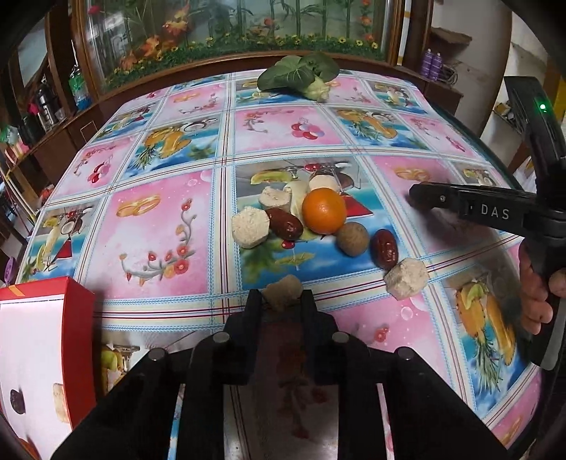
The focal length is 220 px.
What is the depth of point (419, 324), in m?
0.116
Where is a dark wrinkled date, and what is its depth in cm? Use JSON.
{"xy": [384, 249], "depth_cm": 13.4}
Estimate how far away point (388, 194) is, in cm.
18.3
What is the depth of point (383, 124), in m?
0.273
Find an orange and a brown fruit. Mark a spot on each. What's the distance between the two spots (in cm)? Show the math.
Orange: at (323, 205), depth ~ 14.0 cm
Brown fruit: at (352, 237), depth ~ 13.5 cm
Offset in the image plane ~ 2.8 cm
Depth offset = 14.0 - 13.5 = 0.5 cm
Total distance = sqrt(offset in the image plane**2 + depth offset**2) = sqrt(2.8**2 + 0.5**2) = 2.8 cm
